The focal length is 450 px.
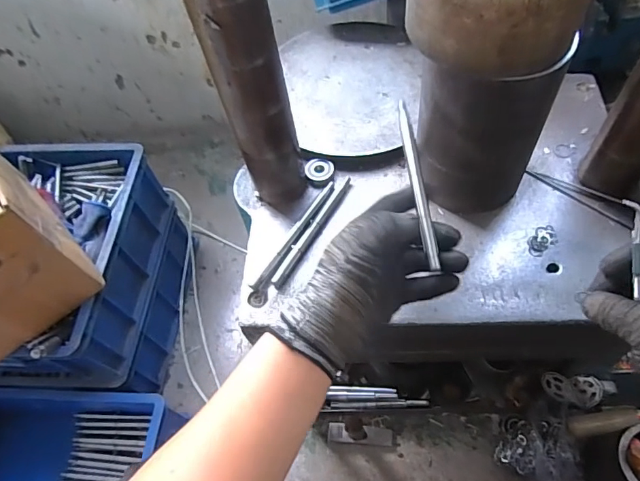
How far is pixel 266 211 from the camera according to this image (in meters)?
0.559

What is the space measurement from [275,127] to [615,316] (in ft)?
1.166

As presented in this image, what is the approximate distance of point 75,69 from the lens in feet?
3.769

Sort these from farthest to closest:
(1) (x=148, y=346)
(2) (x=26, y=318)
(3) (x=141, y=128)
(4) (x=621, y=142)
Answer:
(3) (x=141, y=128), (1) (x=148, y=346), (2) (x=26, y=318), (4) (x=621, y=142)

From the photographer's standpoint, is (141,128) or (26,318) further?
(141,128)

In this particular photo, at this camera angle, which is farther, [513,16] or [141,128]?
[141,128]

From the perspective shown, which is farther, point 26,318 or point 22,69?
point 22,69

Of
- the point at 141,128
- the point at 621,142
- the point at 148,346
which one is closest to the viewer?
the point at 621,142

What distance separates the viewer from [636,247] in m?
0.310

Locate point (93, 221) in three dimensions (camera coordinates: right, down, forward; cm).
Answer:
(-36.9, -2.6, 78.7)

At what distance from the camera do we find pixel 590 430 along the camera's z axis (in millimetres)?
705

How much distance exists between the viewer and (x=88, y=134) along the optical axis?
1.308m

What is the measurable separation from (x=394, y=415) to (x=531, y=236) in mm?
473

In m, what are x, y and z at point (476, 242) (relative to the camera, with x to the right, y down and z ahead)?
(0.179, 0.004, 0.491)

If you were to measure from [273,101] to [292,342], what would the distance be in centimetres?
24.8

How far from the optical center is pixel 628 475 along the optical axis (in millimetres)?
591

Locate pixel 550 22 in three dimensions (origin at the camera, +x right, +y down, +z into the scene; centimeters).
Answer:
(17.2, -16.0, 32.9)

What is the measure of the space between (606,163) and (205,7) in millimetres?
431

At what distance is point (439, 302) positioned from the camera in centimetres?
45.5

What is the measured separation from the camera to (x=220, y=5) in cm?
36.4

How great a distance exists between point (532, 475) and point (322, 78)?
69.9 cm

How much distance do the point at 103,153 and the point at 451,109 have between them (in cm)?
72.5

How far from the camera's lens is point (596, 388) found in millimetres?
563
